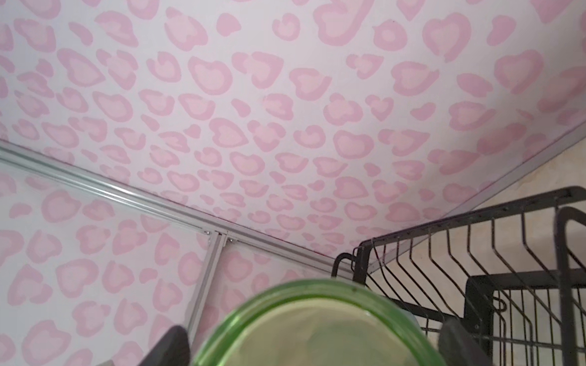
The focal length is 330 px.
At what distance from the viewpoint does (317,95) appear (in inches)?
20.60

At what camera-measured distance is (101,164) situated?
772 millimetres

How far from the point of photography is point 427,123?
0.52m

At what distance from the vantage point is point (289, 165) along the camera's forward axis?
665 millimetres

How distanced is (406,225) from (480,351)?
70.0cm

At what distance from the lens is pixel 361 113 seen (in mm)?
533

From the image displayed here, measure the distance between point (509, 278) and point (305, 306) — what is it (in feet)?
1.44

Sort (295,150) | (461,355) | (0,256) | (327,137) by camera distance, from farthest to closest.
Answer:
1. (0,256)
2. (295,150)
3. (327,137)
4. (461,355)

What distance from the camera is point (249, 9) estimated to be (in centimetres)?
43.9

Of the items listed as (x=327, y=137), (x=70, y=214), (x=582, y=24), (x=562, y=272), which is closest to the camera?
(x=562, y=272)

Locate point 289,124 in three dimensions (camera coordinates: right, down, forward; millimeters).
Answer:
(-4, -97, 582)

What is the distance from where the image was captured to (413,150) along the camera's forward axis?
569 millimetres

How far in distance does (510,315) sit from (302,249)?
52.1 cm

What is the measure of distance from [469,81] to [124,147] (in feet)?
2.17

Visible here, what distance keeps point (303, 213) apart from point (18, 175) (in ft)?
2.08

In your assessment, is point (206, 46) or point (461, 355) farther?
point (206, 46)

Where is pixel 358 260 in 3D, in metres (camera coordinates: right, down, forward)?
(0.082, 0.088, 0.414)

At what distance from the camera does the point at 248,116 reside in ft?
1.93

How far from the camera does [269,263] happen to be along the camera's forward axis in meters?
0.89

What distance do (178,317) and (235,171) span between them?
0.32 m

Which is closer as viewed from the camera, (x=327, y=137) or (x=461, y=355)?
(x=461, y=355)

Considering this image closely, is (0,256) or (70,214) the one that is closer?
(0,256)

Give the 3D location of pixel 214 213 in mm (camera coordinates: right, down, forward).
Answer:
(-195, 69, 854)
